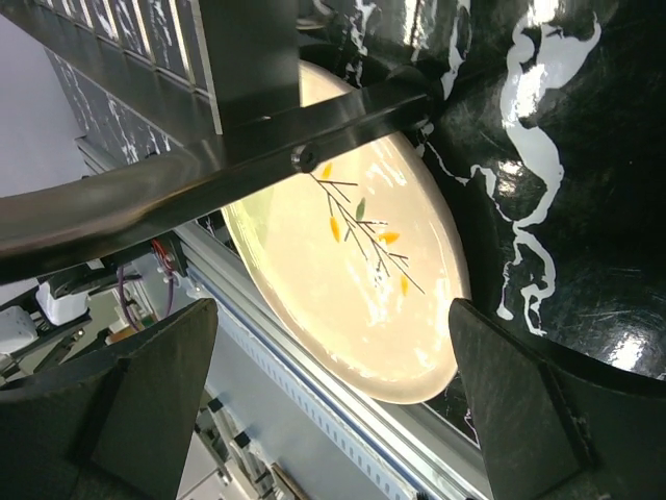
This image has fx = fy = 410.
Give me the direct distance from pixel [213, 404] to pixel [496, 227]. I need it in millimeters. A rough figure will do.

857 mm.

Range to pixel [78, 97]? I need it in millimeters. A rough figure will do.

560 mm.

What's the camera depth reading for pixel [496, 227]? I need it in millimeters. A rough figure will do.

153 mm.

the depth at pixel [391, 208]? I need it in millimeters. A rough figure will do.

180 mm.

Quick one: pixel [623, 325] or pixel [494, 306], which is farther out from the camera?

Pixel [494, 306].

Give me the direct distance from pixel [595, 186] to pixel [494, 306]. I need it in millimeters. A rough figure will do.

68 mm.

